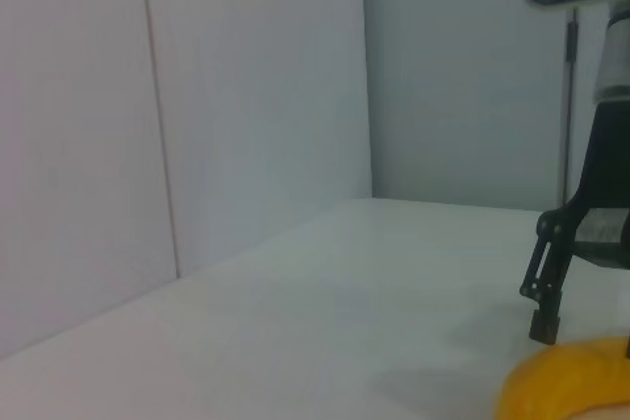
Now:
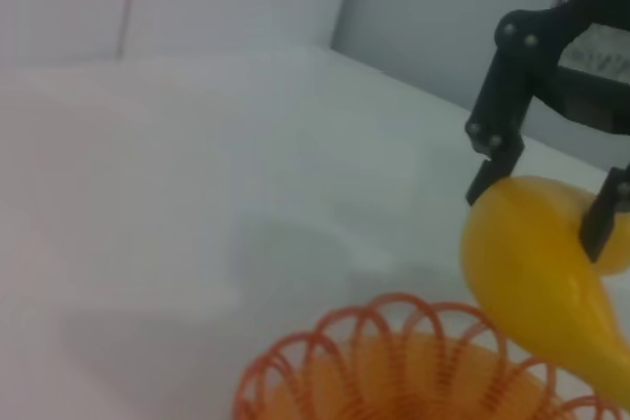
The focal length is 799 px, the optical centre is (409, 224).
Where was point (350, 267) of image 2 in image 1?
[440, 414]
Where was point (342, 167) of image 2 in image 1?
[409, 310]
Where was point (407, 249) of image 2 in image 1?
[493, 374]
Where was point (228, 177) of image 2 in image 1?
[300, 358]
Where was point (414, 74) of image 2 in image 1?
[459, 190]
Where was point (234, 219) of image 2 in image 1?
[315, 400]
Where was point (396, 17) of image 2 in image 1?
[424, 145]
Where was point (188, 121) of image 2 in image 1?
[253, 315]
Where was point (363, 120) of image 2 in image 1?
[419, 254]
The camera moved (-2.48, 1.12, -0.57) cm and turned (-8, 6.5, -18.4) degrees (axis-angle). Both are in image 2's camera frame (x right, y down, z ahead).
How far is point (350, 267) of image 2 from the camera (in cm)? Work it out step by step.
Same point in image 1: (440, 414)
Lens distortion: small
With the camera's turn undone = (440, 414) rotated by (8, -6.5, 18.4) degrees = (308, 287)
Disparity in x = 308 − 350 = -42 px
Pixels from centre = 308 − 409 = -101 px
Depth = (focal length × move right − pixels from centre × move ahead) / disparity = (799 × (-2.48) − (-101) × (-0.57)) / (-42) = (-1981.52 − 57.57) / (-42) = -2039.09 / (-42) = 48.5 cm
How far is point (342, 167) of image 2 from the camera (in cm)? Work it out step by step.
Same point in image 1: (409, 310)
Lens distortion: small
With the camera's turn undone = (409, 310) rotated by (8, -6.5, 18.4) degrees = (310, 181)
Disparity in x = 310 − 342 = -32 px
Pixels from centre = 310 − 409 = -99 px
Depth = (focal length × move right − pixels from centre × move ahead) / disparity = (799 × (-2.48) − (-99) × (-0.57)) / (-32) = (-1981.52 − 56.43) / (-32) = -2037.95 / (-32) = 63.7 cm
